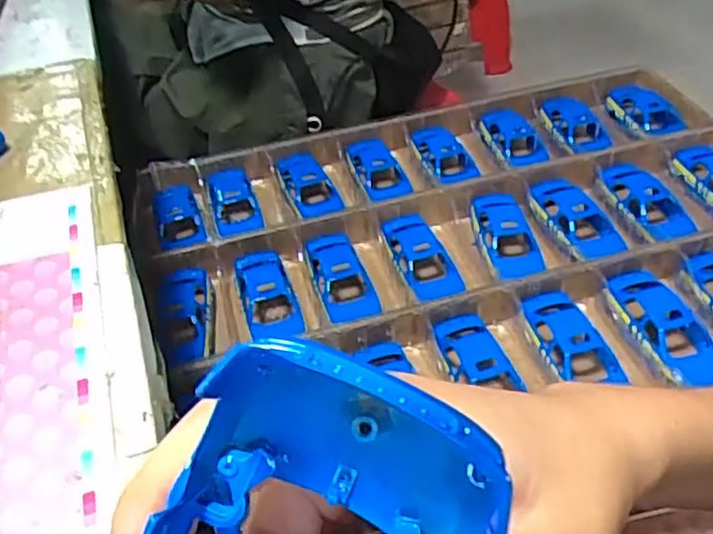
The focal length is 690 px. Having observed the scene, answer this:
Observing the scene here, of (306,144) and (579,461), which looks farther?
(306,144)

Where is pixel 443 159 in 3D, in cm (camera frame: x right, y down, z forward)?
(9.8, -12.1, 77.7)

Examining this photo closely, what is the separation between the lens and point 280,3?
0.795 meters

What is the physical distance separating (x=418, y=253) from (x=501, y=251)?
98 millimetres

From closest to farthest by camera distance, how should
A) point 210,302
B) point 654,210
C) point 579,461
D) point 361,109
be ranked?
1. point 579,461
2. point 210,302
3. point 654,210
4. point 361,109

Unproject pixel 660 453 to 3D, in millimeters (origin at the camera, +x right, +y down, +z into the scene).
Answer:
(81, 50, 184)

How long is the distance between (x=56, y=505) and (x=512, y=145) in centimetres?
64.3

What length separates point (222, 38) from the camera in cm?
82.2

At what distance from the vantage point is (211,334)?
60.7cm

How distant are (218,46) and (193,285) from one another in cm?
34.6

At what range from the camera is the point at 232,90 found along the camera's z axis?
34.02 inches

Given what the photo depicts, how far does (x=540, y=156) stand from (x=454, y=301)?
27.5 cm

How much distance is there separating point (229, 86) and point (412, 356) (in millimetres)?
453

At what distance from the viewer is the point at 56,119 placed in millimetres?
463

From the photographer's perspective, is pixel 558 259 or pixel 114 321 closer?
pixel 114 321

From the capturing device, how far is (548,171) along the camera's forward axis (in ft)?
2.352

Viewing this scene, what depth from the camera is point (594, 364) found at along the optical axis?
1.902ft

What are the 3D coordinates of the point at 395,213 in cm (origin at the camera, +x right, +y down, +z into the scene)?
(3.9, -5.4, 70.1)

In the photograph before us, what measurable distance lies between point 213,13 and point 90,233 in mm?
546

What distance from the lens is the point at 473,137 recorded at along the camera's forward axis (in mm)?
805

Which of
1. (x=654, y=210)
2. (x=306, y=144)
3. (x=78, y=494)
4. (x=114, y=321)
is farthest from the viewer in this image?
(x=306, y=144)

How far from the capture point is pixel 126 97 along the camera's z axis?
2.953 ft

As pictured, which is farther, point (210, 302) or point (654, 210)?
point (654, 210)
